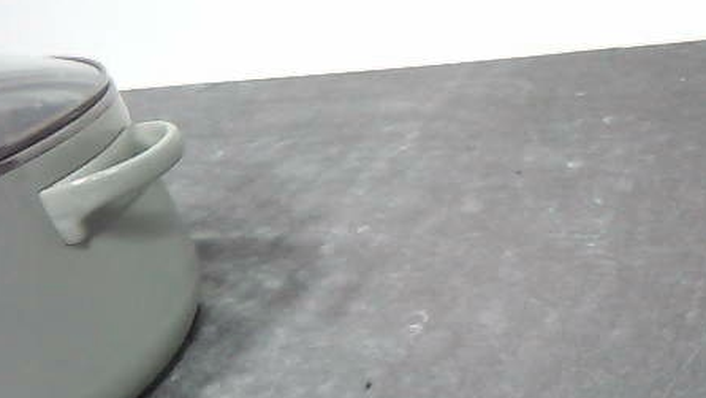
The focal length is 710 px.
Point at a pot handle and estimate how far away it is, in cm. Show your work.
Location: (84, 191)
Opposite edges: (53, 223), (178, 131)
Size in pixels = sqrt((178 - 53)^2 + (223 - 131)^2) = 155 px
True size ≈ 6.4 cm
Depth = focal length * true size / size in pixels = 710 * 6.4 / 155 = 29.3 cm
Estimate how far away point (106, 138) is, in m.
0.314
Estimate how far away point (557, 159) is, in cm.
52.5
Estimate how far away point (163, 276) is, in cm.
34.6
